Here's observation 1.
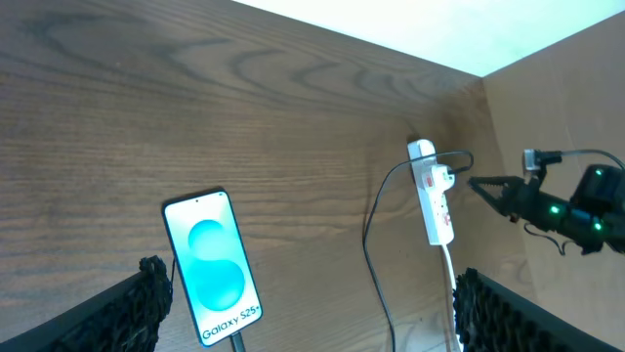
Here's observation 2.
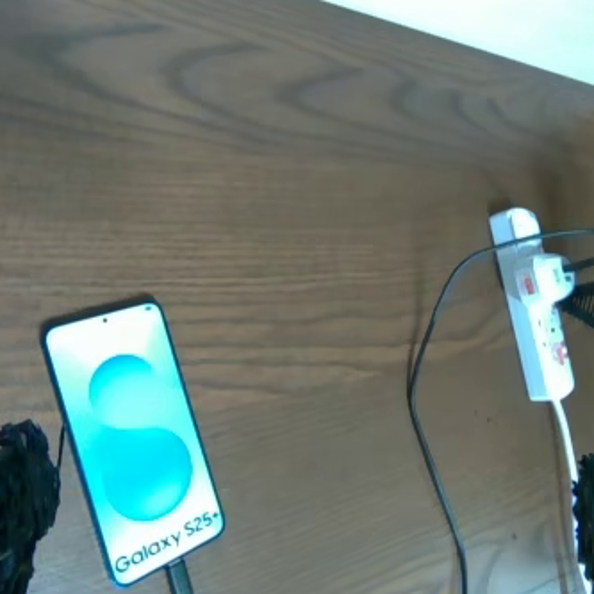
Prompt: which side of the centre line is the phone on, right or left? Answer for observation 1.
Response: left

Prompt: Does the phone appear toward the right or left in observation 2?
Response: left

